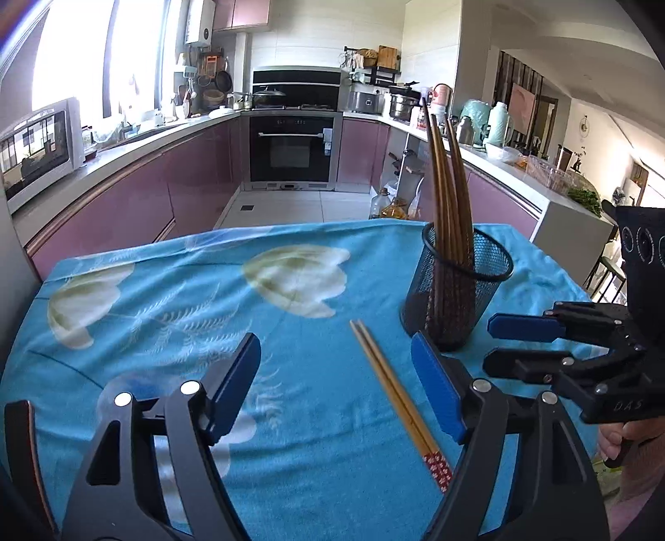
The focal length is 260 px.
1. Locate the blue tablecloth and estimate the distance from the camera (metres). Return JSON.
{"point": [175, 316], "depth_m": 0.22}
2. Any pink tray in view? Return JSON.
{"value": false}
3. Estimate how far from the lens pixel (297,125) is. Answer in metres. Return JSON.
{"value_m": 2.01}
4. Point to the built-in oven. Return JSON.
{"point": [293, 148]}
